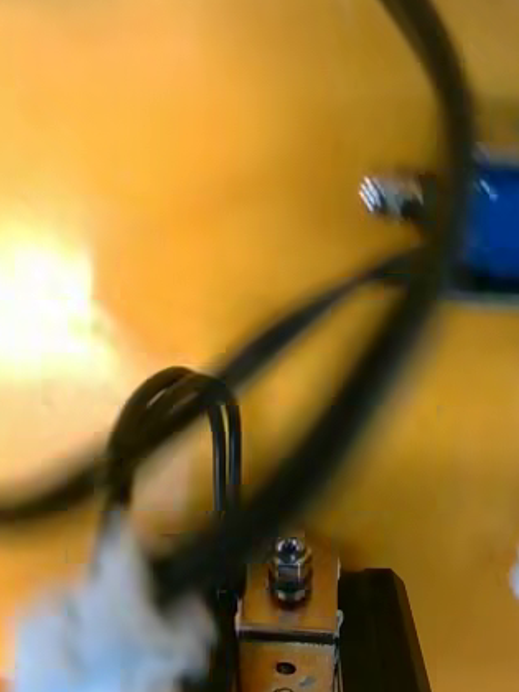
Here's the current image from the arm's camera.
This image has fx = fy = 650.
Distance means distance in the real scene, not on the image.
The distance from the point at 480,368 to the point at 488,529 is 3.1 cm.
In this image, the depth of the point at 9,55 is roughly 6.1 cm.
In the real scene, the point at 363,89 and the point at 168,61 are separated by 1.9 cm, point to point.
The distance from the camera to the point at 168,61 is 6.0 cm.
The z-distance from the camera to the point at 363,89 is 6.0 cm.
